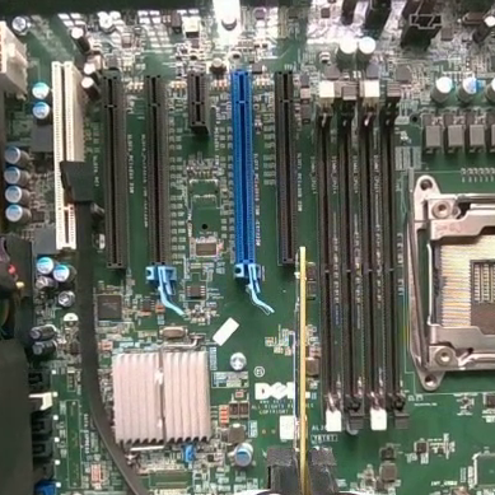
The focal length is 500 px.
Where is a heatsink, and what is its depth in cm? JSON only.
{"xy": [160, 387], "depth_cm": 23.9}
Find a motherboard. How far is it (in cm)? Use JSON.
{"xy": [401, 140], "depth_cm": 24.4}
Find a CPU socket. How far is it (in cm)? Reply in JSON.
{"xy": [486, 251], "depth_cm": 24.2}
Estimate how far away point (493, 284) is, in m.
0.243
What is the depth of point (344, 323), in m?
0.243
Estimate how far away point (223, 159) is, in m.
0.244
